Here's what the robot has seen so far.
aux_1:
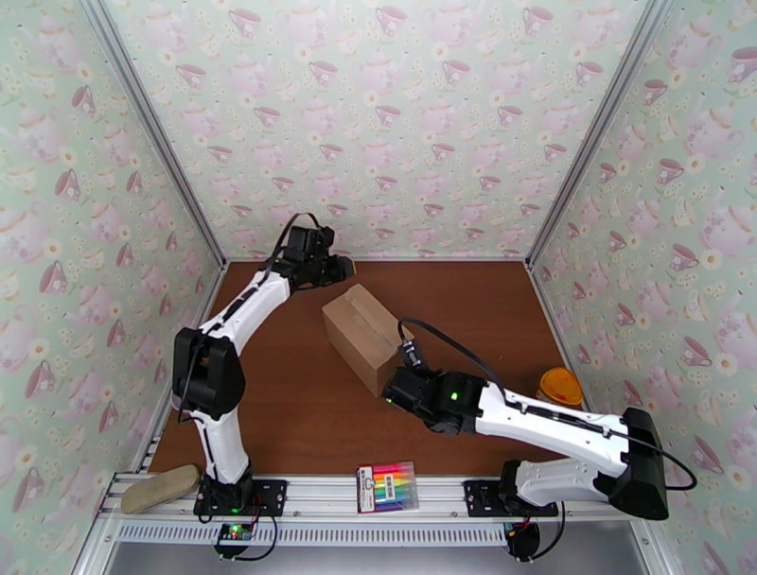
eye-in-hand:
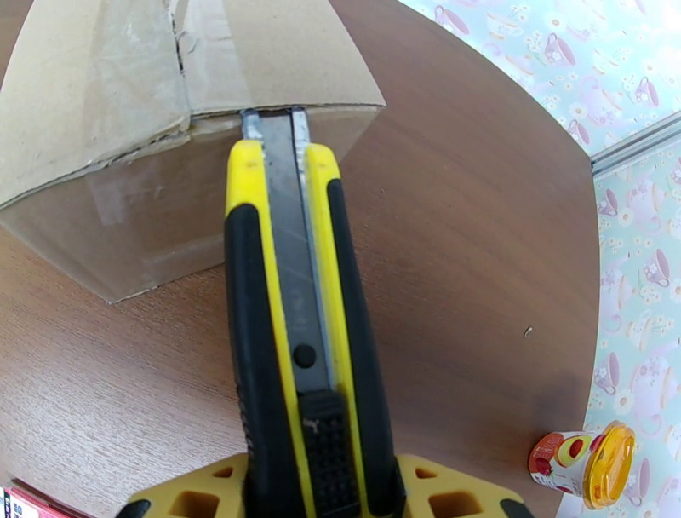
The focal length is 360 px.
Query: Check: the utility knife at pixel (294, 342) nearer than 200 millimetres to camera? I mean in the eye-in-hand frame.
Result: yep
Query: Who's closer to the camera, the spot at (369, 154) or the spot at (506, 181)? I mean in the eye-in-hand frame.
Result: spot at (369, 154)
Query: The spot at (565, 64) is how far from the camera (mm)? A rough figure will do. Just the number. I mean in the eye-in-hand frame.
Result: 389
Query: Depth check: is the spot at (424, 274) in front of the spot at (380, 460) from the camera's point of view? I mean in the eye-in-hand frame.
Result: nope
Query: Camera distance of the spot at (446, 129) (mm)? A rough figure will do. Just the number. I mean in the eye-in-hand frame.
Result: 344
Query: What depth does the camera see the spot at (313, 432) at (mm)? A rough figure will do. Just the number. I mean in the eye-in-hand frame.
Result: 69
